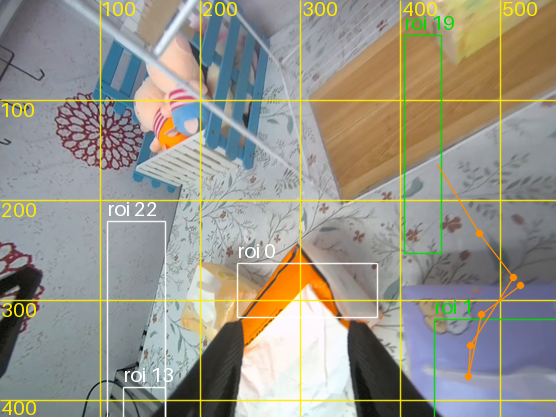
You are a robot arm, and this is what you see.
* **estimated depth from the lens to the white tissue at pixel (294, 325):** 22 cm
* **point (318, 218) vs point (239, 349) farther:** point (318, 218)
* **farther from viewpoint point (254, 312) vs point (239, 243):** point (239, 243)
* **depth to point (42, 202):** 50 cm
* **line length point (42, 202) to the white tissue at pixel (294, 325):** 57 cm
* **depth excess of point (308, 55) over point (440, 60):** 19 cm
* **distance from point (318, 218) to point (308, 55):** 31 cm
